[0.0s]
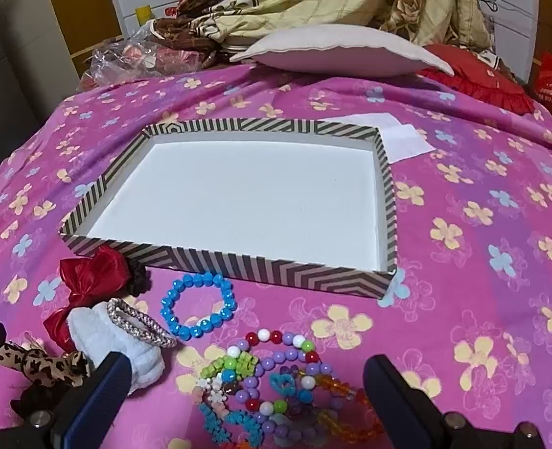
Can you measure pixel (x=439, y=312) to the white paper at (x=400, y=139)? 10.6 inches
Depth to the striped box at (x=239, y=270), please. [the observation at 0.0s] 9.4 inches
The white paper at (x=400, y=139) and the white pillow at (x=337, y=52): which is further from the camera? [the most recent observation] The white pillow
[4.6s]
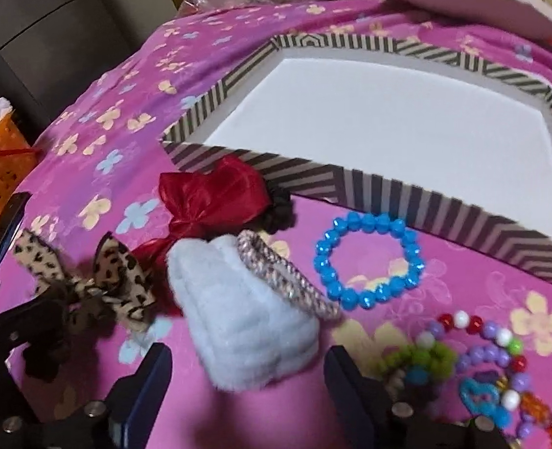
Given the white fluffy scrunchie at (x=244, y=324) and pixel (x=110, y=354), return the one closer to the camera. The white fluffy scrunchie at (x=244, y=324)
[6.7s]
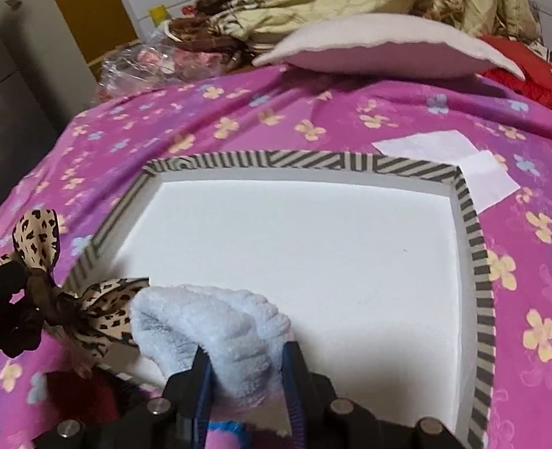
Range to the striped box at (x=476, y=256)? 7.0 inches
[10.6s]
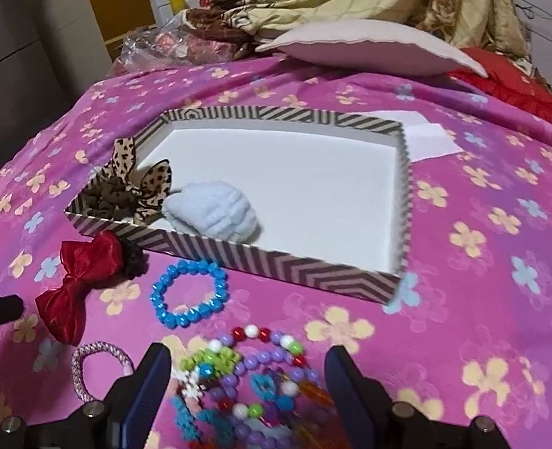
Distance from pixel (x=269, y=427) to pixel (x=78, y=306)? 7.7 inches
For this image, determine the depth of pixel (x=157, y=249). 9.9 inches
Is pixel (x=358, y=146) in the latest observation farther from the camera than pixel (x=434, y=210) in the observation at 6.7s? Yep
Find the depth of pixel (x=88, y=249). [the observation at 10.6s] 9.1 inches
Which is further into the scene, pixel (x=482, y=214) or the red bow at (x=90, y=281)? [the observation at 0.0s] Pixel (x=482, y=214)
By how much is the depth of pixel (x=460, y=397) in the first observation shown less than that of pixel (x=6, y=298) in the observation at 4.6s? 2.4 inches
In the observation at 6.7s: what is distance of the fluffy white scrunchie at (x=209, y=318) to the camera 4.1 inches
